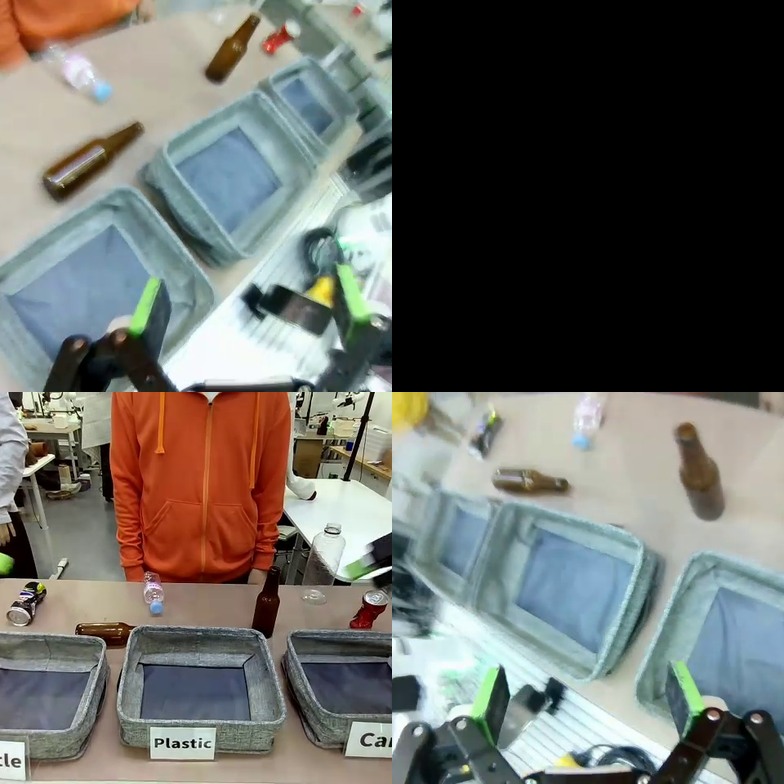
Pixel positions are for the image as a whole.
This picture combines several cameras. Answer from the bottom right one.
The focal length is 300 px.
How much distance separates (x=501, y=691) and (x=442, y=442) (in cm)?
235.0

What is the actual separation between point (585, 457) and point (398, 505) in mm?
1822

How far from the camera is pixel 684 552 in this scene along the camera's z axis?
17.18 inches

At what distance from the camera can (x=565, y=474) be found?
57.7 cm

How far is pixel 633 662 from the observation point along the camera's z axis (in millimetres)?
452

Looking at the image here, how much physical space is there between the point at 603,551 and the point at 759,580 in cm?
25.1

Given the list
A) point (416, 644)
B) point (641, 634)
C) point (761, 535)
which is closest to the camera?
point (761, 535)

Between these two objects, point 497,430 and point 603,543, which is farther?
point 497,430

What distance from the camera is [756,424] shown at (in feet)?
1.30

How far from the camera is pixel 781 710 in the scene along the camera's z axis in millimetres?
318

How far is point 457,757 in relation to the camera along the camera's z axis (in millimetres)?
93

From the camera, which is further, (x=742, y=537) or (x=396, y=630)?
(x=396, y=630)

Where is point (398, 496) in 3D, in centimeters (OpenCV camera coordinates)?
(-132.7, -65.2, 172.4)

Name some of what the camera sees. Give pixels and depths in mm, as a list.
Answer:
- Can basket (709, 567): 382 mm

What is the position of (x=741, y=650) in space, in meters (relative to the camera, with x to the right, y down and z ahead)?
(0.212, 0.085, 0.364)

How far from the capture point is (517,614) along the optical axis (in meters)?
0.56

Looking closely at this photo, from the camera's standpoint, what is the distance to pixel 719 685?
0.37 meters

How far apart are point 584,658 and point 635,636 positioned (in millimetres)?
90
